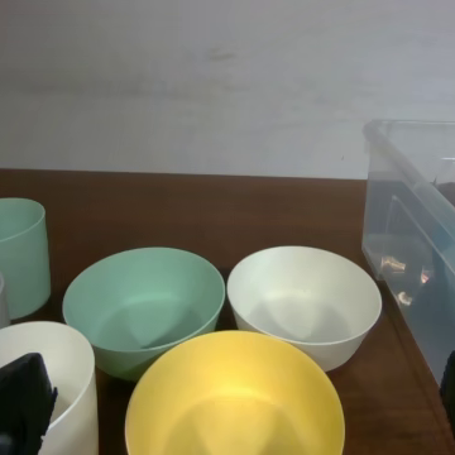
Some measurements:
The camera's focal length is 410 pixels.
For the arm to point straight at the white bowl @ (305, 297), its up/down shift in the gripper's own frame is 6 inches down.
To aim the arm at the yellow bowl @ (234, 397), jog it 0 inches left and 6 inches down.
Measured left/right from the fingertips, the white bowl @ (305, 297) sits 2 inches right.
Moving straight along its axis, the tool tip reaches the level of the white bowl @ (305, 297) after 10 inches.
